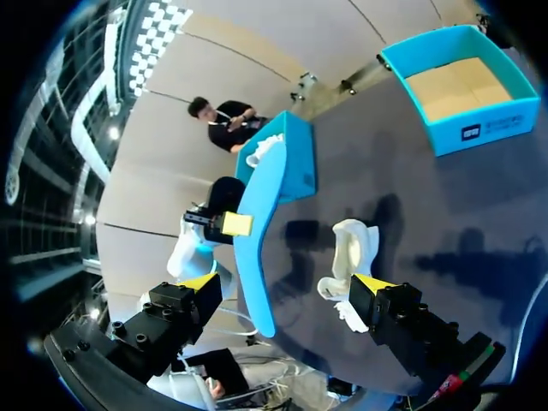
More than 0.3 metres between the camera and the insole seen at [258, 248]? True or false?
false

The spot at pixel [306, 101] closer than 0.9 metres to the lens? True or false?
false

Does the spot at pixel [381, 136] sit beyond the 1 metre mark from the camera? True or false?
false

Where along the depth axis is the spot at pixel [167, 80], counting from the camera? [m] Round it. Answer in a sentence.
The camera is separated from the spot at pixel [167, 80] by 1.24 metres.

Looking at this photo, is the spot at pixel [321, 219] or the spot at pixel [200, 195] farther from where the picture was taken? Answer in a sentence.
Measured from the camera, the farther of the spot at pixel [321, 219] and the spot at pixel [200, 195] is the spot at pixel [200, 195].

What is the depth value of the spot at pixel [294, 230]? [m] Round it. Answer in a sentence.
The camera sees the spot at pixel [294, 230] at a depth of 0.67 metres.

